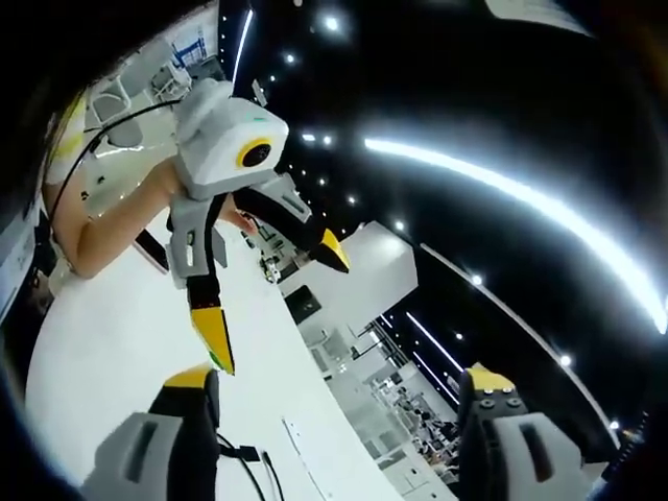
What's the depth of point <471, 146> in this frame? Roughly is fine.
175 centimeters.
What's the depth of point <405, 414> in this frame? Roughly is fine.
379 centimeters.
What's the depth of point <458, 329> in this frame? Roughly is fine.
392 centimeters.
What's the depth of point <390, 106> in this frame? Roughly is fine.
227 centimeters.
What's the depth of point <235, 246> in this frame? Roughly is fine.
135 centimeters.
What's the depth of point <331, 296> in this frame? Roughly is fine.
326 centimeters.
